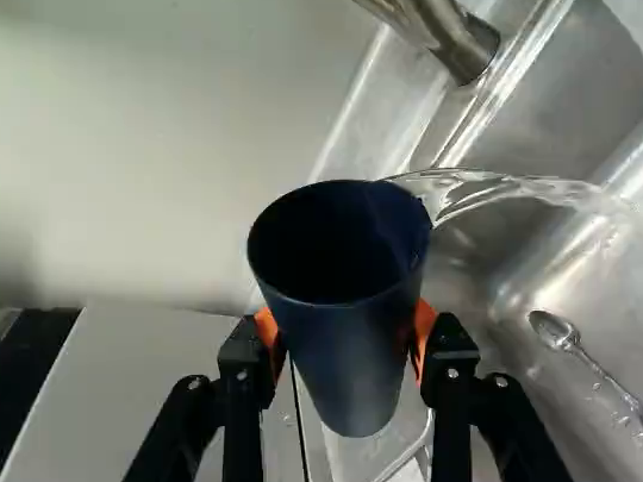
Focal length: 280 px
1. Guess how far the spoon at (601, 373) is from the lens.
Estimated at 281 mm.
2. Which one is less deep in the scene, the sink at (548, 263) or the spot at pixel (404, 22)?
The spot at pixel (404, 22) is nearer the lens.
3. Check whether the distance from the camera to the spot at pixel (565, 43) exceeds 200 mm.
yes
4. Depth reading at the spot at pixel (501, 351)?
Its depth is about 345 mm.
